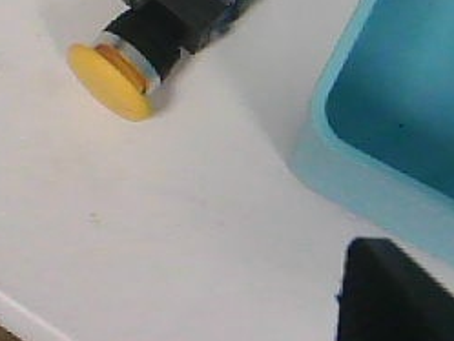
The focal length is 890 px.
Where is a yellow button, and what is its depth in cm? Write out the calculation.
Position in the image: (115, 88)
Edges: (69, 51), (151, 113)
Size in pixels = sqrt((151 - 69)^2 + (113 - 51)^2) = 103 px
Actual size: about 3.8 cm
Depth = focal length * actual size / size in pixels = 890 * 3.8 / 103 = 32.8 cm
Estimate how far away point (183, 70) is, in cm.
35.6
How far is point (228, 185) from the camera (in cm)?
34.5
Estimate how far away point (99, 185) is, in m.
0.343
